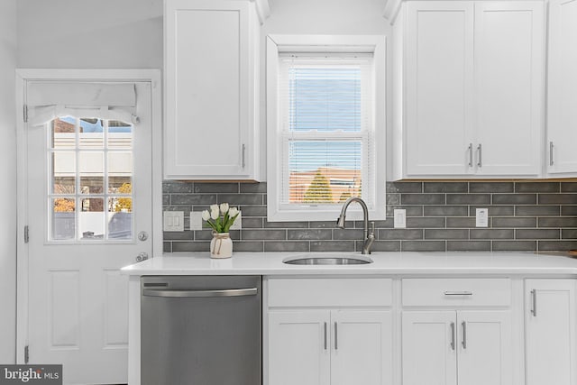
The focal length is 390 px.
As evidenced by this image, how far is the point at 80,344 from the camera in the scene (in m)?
2.51

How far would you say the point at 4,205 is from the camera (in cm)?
242

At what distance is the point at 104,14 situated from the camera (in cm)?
256

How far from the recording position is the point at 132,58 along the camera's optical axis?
2.55 meters

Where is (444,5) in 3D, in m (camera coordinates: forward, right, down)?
(2.21, 0.90, -1.07)

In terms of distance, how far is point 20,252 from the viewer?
98.7 inches

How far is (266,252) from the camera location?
2541mm

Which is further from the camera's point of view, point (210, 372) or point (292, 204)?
point (292, 204)

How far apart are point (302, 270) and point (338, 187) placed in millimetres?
859

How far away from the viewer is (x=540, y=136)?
7.27ft

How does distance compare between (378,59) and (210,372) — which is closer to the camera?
(210,372)

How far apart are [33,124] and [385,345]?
8.36ft

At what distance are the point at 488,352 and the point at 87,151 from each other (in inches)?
104

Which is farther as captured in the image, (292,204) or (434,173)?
(292,204)

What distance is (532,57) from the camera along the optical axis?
2205mm

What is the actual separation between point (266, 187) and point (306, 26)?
1.09 m

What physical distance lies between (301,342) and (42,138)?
2.10 m

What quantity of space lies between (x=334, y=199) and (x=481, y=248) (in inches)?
39.9

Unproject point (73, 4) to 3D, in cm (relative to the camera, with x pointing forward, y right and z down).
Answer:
(257, -143, -125)

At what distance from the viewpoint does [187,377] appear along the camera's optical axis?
191 cm

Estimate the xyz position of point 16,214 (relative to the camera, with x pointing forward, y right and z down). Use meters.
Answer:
(2.52, -1.77, 0.14)
